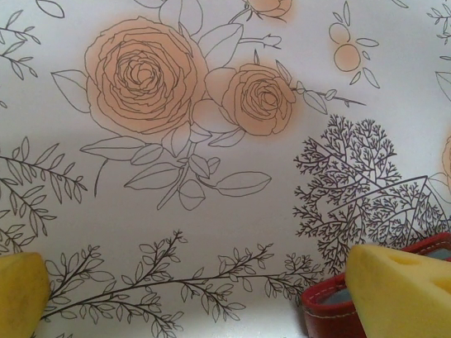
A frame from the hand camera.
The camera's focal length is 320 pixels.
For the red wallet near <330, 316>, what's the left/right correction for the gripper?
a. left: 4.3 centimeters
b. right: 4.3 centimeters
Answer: b
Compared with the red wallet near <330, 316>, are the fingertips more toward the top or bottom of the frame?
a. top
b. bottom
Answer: a
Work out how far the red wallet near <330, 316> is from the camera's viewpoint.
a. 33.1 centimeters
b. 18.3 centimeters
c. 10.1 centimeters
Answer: c
